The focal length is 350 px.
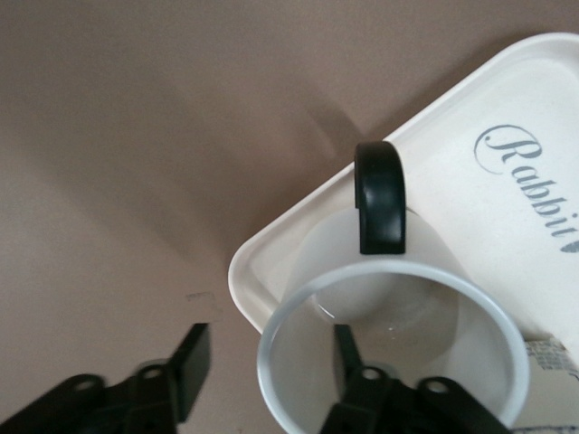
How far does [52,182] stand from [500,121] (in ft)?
0.837

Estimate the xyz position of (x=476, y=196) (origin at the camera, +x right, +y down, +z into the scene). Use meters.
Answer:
(0.095, -0.012, 0.180)

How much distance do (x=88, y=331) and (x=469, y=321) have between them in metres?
0.249

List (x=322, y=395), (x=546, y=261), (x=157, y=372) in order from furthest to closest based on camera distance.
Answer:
(x=546, y=261) → (x=322, y=395) → (x=157, y=372)

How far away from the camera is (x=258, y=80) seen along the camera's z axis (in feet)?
0.594

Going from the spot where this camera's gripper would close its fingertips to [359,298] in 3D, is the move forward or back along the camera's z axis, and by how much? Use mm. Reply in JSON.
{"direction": "forward", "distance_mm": 42}

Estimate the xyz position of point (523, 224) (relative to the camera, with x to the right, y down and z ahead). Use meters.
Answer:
(0.121, 0.002, 0.182)

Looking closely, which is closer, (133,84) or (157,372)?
(157,372)

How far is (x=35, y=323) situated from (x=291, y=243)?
0.207m

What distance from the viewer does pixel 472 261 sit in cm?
19.2

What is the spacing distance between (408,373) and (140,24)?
0.748ft

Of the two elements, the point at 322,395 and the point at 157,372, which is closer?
the point at 157,372

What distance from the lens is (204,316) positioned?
233mm

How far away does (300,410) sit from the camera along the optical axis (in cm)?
14.4

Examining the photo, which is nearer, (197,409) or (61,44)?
(61,44)

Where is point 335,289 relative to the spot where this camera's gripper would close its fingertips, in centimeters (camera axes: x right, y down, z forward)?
(3.6, -2.2, 4.2)

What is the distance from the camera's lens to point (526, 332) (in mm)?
201

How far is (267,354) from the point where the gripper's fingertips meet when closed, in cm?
4.2

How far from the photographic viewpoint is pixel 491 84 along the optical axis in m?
0.162

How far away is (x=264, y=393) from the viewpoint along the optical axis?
0.133 meters

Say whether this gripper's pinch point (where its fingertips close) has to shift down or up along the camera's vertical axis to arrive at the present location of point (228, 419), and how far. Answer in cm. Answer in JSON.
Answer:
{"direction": "down", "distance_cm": 8.6}

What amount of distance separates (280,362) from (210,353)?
0.132ft

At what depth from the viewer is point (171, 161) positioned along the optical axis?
0.202 metres

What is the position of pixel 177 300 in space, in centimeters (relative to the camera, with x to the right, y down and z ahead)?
(-7.6, 5.3, 23.2)

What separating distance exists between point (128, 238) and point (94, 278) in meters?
0.043

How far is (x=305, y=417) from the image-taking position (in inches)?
5.67

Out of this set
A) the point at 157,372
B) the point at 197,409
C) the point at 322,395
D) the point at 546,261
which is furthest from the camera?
the point at 197,409
